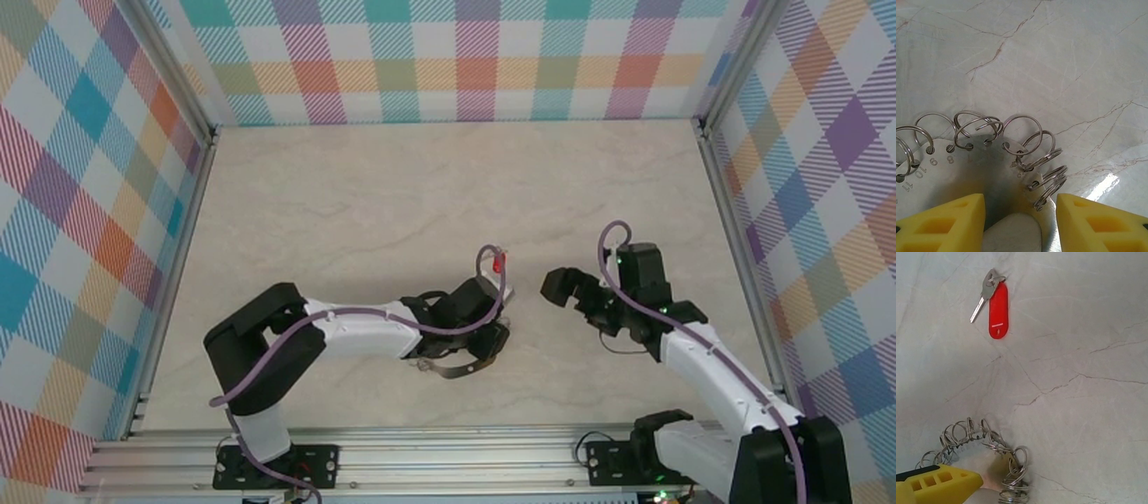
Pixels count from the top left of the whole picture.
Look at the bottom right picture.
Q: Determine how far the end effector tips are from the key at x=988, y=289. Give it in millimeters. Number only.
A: 196
